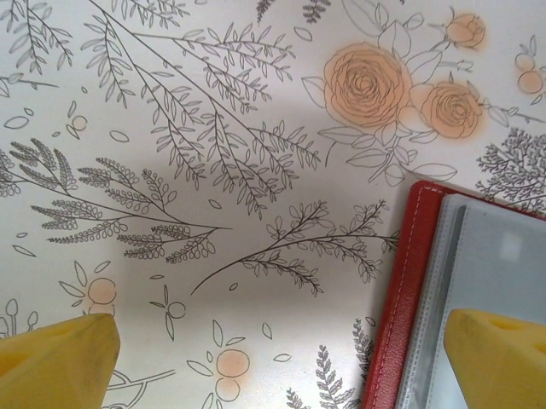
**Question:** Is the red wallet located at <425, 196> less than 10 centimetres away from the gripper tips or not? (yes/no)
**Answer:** Yes.

